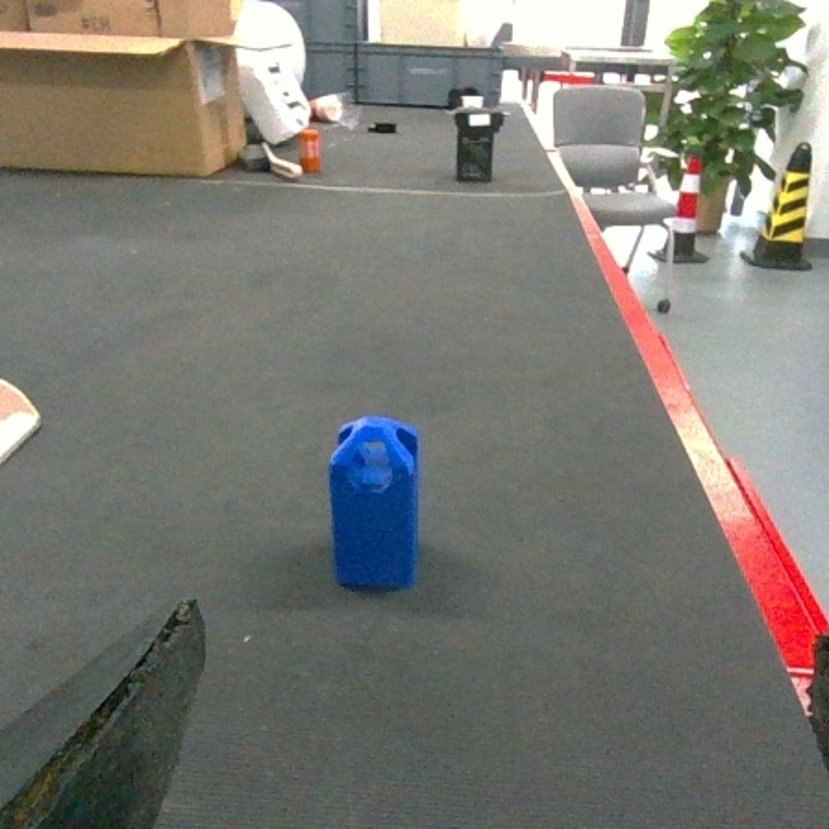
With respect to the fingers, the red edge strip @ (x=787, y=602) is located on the right.
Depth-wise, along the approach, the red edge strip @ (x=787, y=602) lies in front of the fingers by 25.5 cm.
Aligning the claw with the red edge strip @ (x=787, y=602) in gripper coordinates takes 18.8 cm right and 21.5 cm down.
